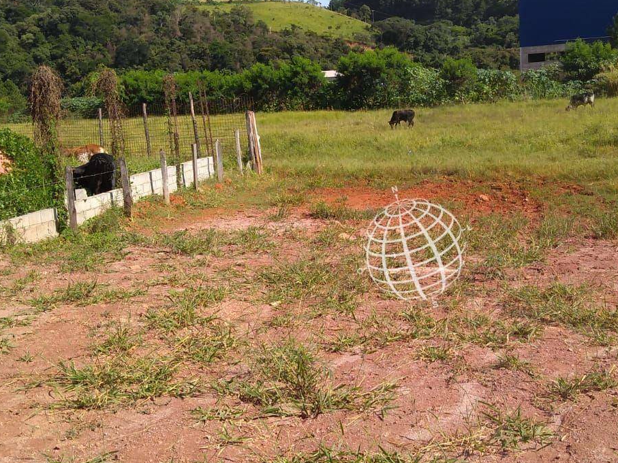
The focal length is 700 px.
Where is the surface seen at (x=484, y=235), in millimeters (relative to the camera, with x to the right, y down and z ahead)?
(2035, 45, 7970)

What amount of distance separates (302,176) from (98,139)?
9.33 meters

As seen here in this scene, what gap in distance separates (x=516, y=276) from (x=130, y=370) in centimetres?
354

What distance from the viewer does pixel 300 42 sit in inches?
2043

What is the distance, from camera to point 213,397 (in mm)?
4301

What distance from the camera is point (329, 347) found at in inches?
195

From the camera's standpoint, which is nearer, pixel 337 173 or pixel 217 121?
pixel 337 173

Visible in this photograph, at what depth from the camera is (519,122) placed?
18127 mm

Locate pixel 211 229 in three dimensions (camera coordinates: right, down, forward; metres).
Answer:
(-1.23, -0.02, 9.13)

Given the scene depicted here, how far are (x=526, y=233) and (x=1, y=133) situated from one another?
310 inches

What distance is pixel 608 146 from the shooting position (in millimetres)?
14078

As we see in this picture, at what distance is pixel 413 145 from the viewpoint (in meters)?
16.7

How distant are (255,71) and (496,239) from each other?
2853 centimetres

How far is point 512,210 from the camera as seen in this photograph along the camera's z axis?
9488 millimetres

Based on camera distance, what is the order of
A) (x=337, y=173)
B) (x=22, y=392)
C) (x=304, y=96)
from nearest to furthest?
(x=22, y=392) → (x=337, y=173) → (x=304, y=96)

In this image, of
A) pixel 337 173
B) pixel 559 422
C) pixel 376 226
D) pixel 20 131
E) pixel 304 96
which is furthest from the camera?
pixel 304 96

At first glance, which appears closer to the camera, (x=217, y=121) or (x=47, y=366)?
(x=47, y=366)

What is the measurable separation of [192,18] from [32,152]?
4485cm

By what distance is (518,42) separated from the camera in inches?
2047

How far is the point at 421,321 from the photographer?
5268mm

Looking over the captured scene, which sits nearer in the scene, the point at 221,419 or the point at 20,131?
the point at 221,419

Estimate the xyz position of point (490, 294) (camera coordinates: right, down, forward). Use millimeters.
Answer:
(1569, 545, 5918)

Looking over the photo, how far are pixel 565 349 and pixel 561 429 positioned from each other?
44.7 inches
